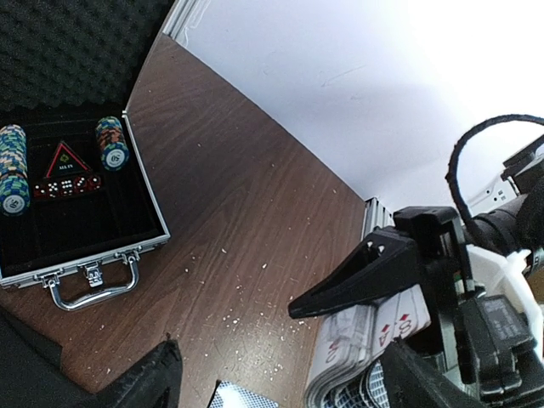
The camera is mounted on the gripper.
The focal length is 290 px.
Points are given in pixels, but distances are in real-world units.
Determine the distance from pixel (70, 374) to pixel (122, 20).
Around 374 mm.
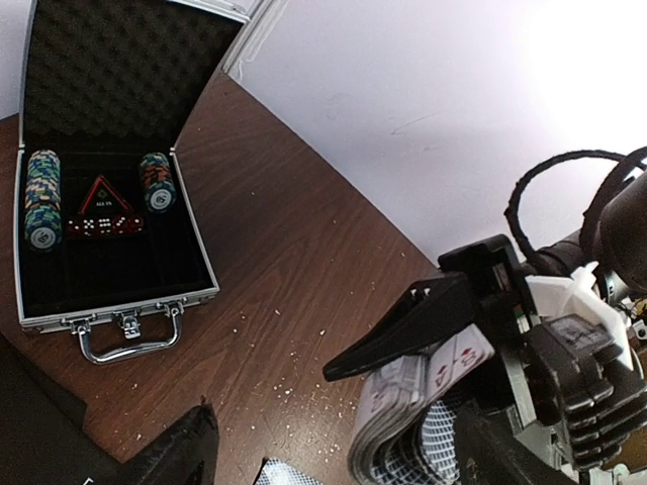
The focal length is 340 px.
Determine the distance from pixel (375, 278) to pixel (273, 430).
Around 327 mm.
